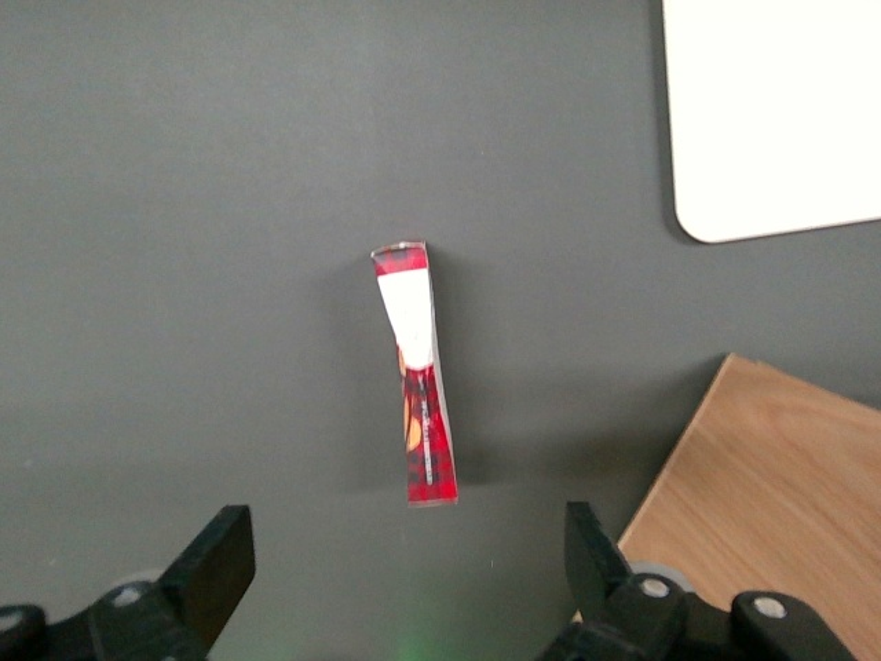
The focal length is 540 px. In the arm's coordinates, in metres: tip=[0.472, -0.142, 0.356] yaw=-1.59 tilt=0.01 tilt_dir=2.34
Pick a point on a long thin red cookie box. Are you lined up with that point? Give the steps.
Long thin red cookie box: pixel (417, 384)
Going straight down, the gripper lands at: (429, 349)
Error right in the picture ≈ -0.009 m
Error up in the picture ≈ -0.027 m
Picture right, in the arm's axes = (cos(yaw), sin(yaw)) = (cos(-1.59), sin(-1.59)) = (-0.019, -1.000)
Picture up, in the arm's axes = (-sin(yaw), cos(yaw)) = (1.000, -0.019)
Move = error right × picture right + error up × picture up = -0.009 × (-0.019, -1.000) + (-0.027) × (1.000, -0.019) = (-0.027, 0.010) m
Goal = tip + move = (0.472, -0.142) + (-0.027, 0.010) = (0.445, -0.132) m
Length of the move = √((-0.027)² + 0.010²) = 0.029 m
Lined up (within 0.02 m)? 0.029 ≥ 0.02, so no
